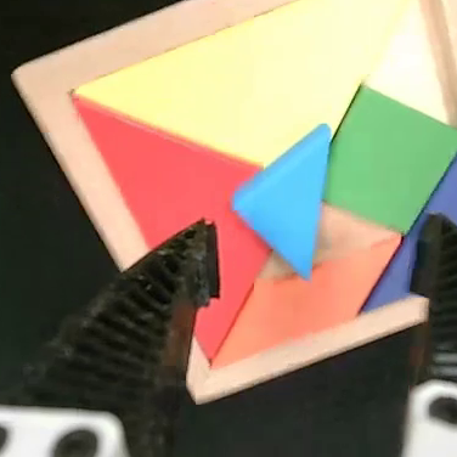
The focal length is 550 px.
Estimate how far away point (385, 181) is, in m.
0.17
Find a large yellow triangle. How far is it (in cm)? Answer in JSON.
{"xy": [249, 80], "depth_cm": 15.4}
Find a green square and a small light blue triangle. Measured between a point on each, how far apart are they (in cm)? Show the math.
Green square: pixel (394, 159), depth ≈ 16.7 cm
Small light blue triangle: pixel (287, 202), depth ≈ 15.7 cm
Difference in the image plane ≈ 3.5 cm
Depth difference = 16.7 − 15.7 = 1.0 cm
Straight-line distance = √(difference in the image plane² + depth difference²) = √(3.5² + 1.0²) = 3.6 cm
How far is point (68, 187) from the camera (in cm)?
16.3
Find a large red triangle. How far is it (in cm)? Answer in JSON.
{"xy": [157, 178], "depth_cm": 16.1}
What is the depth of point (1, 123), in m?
0.15
